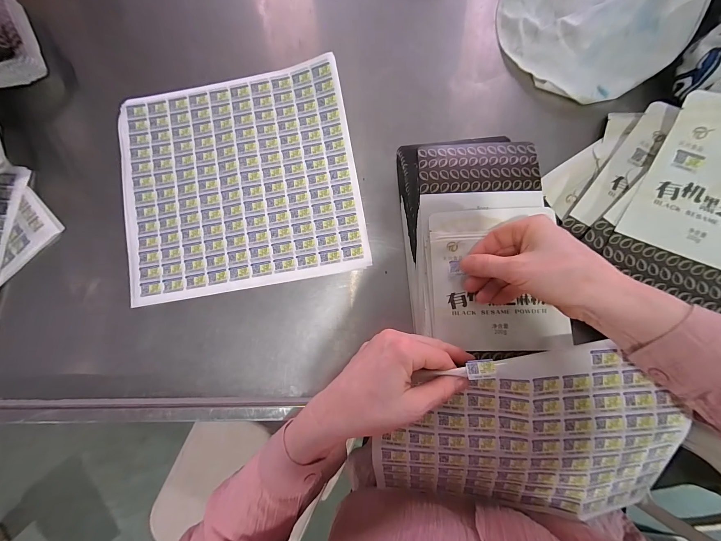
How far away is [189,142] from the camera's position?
15.86 inches

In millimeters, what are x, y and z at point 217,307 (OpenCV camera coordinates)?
(-178, 46, 375)

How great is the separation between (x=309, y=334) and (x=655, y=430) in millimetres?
345

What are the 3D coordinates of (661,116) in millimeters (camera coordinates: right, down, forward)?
(321, -165, 324)

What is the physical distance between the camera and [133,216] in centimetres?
39.1

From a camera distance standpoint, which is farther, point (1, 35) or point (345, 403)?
point (1, 35)

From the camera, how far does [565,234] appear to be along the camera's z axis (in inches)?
10.26

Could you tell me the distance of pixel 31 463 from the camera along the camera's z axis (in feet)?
3.57

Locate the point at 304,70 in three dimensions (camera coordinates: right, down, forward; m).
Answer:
(-0.075, -0.264, 0.399)

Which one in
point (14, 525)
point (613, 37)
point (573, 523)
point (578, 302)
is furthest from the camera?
point (14, 525)

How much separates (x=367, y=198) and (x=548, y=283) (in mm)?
217

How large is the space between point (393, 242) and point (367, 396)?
0.606 feet

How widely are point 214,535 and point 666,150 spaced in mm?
582

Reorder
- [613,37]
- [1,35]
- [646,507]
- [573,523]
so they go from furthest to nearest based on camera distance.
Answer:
[646,507]
[1,35]
[613,37]
[573,523]

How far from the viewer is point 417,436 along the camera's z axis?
0.30 m

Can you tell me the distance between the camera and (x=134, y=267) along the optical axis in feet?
1.26

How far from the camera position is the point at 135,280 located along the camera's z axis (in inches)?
14.92

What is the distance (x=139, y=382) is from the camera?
0.37m

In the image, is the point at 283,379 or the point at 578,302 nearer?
the point at 578,302

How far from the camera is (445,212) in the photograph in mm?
344

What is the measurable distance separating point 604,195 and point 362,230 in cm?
26.9

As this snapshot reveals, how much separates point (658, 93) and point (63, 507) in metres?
1.89

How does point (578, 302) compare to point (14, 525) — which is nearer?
point (578, 302)
